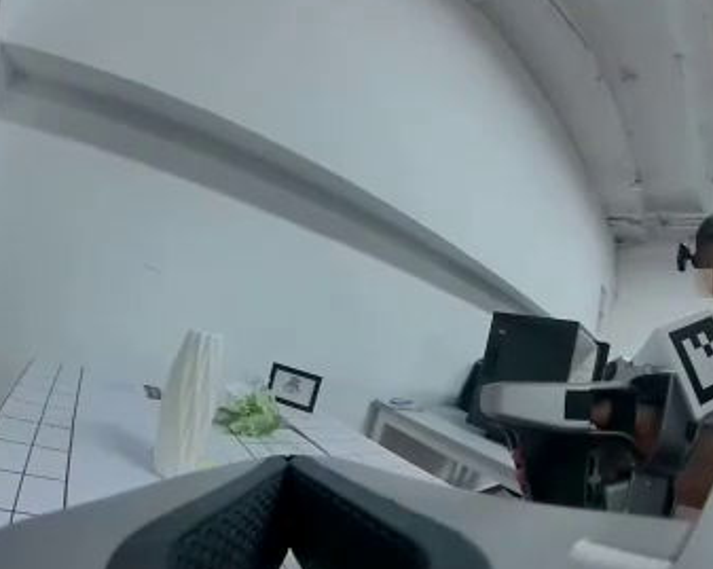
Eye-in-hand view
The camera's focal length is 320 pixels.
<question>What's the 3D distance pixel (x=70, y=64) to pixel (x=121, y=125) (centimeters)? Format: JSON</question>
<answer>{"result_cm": 22.3}</answer>
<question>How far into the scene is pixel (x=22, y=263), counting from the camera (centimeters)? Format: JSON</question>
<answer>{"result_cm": 55.6}</answer>
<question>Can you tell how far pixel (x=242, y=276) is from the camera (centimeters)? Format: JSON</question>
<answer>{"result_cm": 96.0}</answer>
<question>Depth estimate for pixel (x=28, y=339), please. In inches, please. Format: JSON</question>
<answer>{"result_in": 22.3}</answer>
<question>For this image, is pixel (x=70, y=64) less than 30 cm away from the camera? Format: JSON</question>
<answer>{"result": false}</answer>
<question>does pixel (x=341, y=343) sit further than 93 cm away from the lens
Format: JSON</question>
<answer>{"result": true}</answer>
